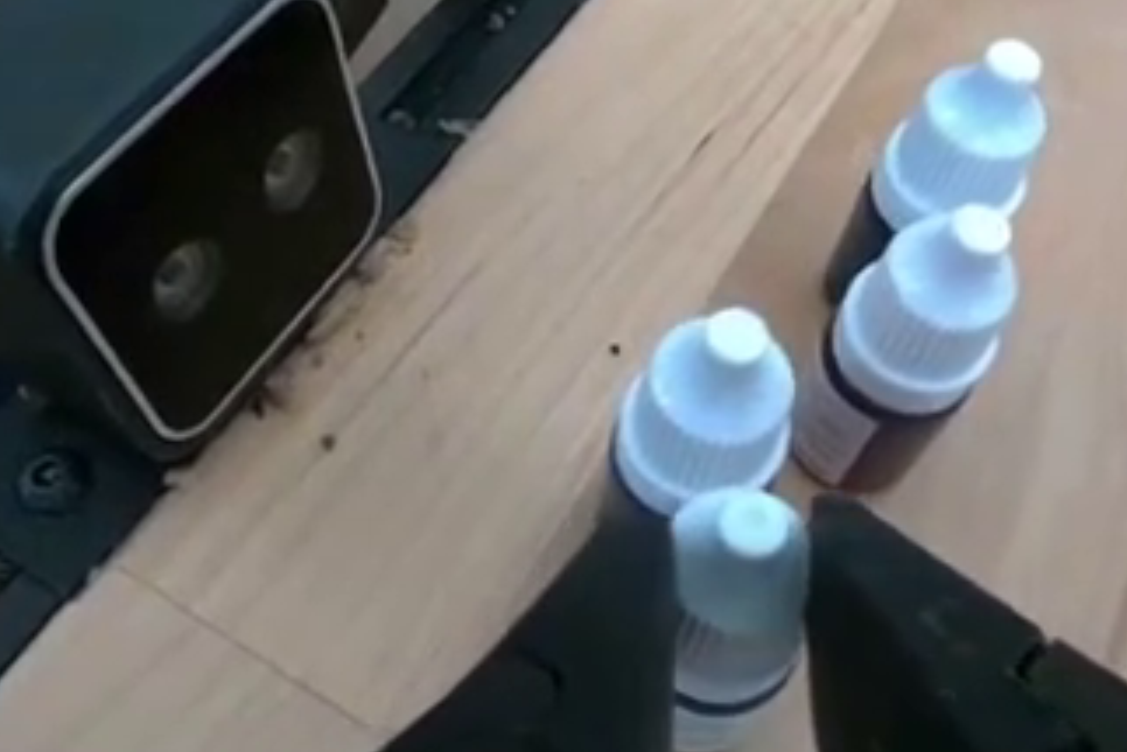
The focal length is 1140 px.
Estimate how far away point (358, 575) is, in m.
0.14
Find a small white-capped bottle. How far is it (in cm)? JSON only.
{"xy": [701, 435], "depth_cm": 11.0}
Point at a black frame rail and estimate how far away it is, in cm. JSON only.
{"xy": [40, 498], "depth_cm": 13.7}
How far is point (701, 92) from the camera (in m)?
0.18
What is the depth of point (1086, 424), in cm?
15.9
